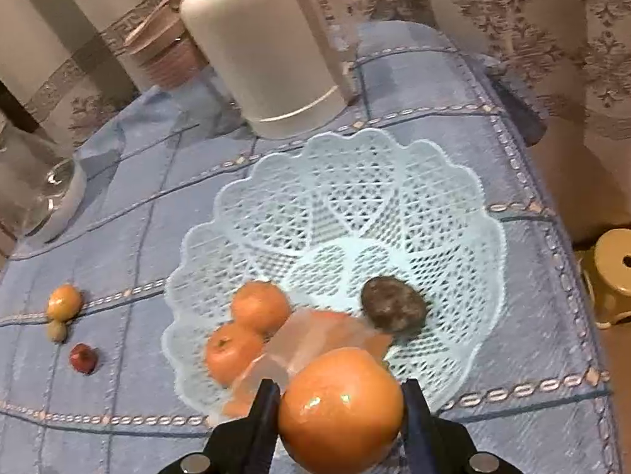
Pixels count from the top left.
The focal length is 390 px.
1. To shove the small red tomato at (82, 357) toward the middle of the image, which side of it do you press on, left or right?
Left
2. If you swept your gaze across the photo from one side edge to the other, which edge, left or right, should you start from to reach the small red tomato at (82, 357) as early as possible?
Left
